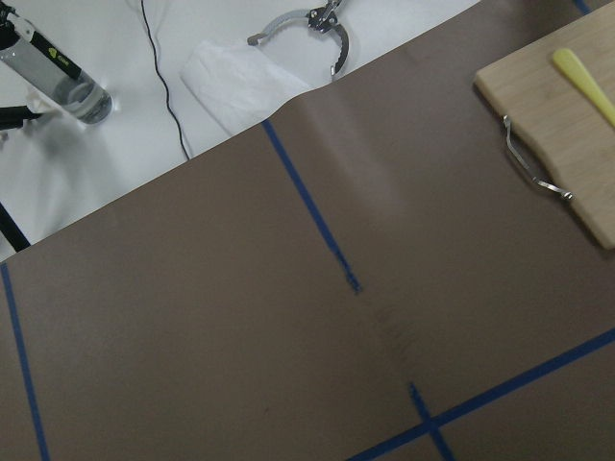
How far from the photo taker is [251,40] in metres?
0.745

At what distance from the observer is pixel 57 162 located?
766mm

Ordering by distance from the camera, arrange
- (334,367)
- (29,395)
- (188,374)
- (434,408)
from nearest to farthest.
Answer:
(434,408)
(334,367)
(188,374)
(29,395)

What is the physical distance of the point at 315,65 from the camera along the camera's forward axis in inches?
27.75

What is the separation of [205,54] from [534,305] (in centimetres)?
63.3

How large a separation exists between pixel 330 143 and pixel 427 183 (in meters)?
0.126

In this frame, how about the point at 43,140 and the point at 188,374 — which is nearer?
the point at 188,374

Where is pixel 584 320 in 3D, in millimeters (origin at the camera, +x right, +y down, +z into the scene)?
(265, 83, 426)

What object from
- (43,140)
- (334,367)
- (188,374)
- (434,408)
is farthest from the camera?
(43,140)

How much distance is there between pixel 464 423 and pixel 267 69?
57.4 centimetres

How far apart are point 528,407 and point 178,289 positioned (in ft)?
1.273

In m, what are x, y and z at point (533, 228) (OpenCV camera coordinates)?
(0.233, -0.005, 0.461)

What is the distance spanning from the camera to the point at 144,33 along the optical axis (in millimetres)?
810

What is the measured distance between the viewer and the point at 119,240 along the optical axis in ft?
1.862

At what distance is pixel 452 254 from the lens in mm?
472

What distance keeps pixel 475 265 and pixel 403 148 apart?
0.514ft

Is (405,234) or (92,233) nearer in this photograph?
(405,234)

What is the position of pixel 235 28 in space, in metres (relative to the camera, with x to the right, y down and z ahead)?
(-0.123, -0.351, 0.766)

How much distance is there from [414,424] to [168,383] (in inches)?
10.50

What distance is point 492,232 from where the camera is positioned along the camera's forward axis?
0.469 m

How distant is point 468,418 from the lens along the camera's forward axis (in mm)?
423

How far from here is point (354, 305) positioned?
478 mm
